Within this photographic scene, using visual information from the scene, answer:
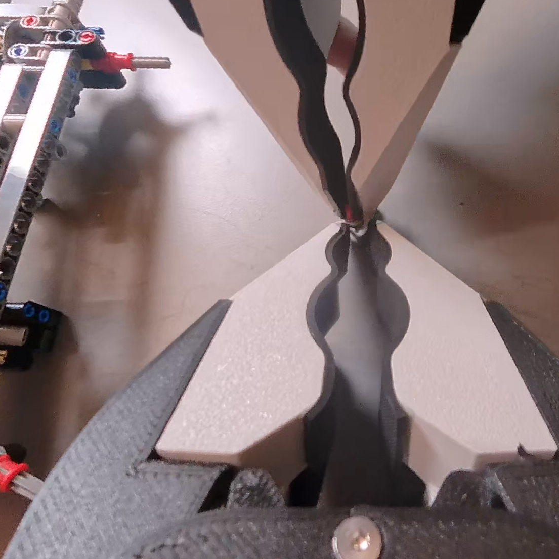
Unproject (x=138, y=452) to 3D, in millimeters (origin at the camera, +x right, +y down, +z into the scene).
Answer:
(-20, 27, 71)

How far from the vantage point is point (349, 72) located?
0.092m

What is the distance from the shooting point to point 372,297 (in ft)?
0.475

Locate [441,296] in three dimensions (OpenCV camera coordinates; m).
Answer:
(0.040, 0.004, 0.092)

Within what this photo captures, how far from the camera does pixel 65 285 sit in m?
0.196

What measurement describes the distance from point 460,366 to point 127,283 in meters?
0.146

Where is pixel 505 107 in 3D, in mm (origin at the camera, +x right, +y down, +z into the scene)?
(90, -68, 143)

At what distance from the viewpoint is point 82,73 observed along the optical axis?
193 millimetres

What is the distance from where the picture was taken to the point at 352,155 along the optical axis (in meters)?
0.113

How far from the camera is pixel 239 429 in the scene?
2.80 inches

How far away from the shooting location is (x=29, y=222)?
0.159 meters

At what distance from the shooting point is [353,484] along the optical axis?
0.132 meters

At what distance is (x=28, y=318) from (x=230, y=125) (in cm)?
10.9

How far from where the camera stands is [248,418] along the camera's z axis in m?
0.073
